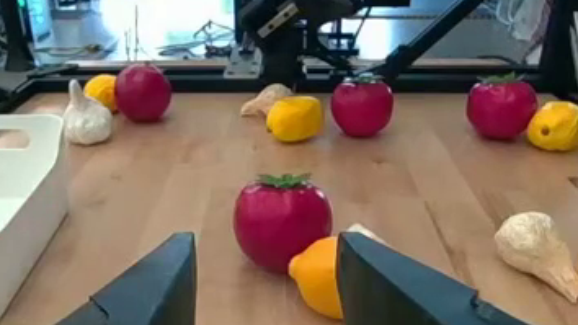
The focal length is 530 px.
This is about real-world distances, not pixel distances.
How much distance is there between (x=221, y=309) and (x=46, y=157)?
0.710 feet

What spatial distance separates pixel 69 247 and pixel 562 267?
35.6 cm

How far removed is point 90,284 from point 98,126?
25.9 cm

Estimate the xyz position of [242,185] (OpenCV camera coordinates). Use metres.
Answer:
(-0.046, 0.022, 0.503)

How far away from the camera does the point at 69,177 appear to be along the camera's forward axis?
509 mm

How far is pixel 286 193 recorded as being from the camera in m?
0.361

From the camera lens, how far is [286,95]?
642mm

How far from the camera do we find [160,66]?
840mm

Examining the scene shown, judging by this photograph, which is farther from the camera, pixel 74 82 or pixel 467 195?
pixel 74 82

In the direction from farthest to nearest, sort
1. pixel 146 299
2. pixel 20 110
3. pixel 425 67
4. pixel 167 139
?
pixel 425 67
pixel 20 110
pixel 167 139
pixel 146 299

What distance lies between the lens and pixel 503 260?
0.404 m

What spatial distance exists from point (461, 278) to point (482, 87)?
0.283 m

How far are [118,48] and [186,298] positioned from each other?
448.6 centimetres

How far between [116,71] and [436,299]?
2.627ft

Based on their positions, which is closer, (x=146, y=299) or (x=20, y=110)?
(x=146, y=299)

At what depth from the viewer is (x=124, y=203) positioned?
0.469 meters

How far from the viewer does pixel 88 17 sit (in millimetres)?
5194

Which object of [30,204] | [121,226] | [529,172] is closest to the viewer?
[30,204]

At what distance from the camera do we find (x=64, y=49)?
14.130 feet

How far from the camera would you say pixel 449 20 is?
730 millimetres

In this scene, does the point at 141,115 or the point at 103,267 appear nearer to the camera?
the point at 103,267

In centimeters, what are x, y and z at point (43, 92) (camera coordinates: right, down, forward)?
(-36.5, -10.5, 74.6)

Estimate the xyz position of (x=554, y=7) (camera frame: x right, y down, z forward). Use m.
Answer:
(0.333, -0.197, 0.720)
